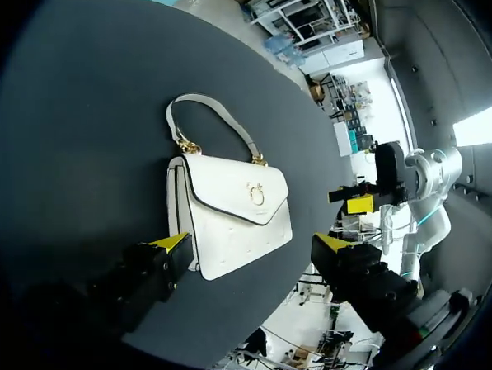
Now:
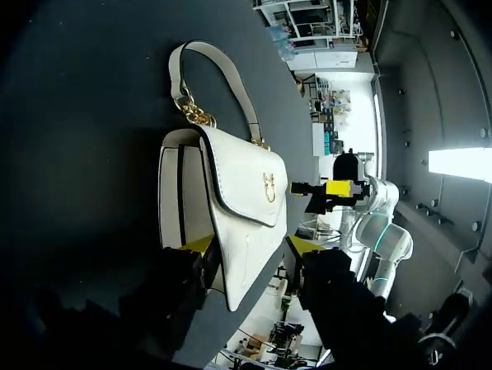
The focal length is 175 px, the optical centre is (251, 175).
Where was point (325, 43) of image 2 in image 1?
[329, 39]
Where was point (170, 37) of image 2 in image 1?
[164, 98]
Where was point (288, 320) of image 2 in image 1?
[337, 328]
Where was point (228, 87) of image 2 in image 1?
[223, 120]
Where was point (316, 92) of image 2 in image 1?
[335, 90]
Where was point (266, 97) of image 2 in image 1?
[266, 115]
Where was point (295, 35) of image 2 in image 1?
[299, 39]
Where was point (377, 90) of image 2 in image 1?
[392, 73]
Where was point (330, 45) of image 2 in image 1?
[334, 39]
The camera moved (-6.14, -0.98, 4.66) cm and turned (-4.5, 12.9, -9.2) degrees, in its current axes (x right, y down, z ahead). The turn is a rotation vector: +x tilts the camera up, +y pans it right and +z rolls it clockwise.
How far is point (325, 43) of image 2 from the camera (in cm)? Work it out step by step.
Match in image 1: (329, 39)
Lens distortion: too large to triangulate
Estimated depth ~ 311.2 cm
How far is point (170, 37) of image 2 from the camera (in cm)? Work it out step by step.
Match in image 1: (164, 98)
Lens distortion: too large to triangulate
Estimated depth ~ 11.2 cm
